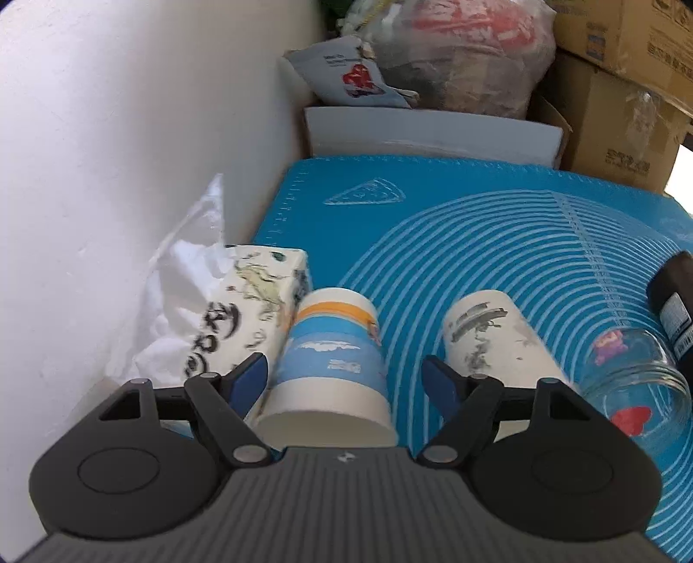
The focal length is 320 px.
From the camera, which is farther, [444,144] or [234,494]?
[444,144]

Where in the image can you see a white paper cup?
(498,342)

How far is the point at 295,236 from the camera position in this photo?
31.0 cm

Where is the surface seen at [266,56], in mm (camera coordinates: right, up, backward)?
(-96, 262, -300)

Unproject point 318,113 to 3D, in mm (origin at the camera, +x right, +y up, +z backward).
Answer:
(-42, 236, -406)

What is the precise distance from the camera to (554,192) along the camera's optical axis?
13.53 inches

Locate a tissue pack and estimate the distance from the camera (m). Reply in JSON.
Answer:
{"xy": [234, 329], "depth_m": 0.167}

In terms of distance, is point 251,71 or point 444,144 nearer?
point 251,71

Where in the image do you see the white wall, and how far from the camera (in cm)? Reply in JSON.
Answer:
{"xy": [130, 152], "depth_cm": 15.0}

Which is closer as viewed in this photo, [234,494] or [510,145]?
[234,494]

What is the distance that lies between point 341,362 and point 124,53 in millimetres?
218

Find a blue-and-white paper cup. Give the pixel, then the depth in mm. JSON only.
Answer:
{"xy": [331, 368], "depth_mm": 143}

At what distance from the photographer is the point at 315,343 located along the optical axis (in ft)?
0.52

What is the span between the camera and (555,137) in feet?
1.13

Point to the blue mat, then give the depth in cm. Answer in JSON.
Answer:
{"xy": [433, 243], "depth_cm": 28.9}

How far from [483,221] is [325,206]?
0.545 ft

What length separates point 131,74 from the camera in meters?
0.13

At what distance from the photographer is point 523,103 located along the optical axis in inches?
14.24

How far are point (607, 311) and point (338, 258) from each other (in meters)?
0.25

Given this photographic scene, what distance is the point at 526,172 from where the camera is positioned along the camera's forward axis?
37.8 cm

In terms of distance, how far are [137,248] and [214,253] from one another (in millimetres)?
51

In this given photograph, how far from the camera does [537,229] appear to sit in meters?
0.29
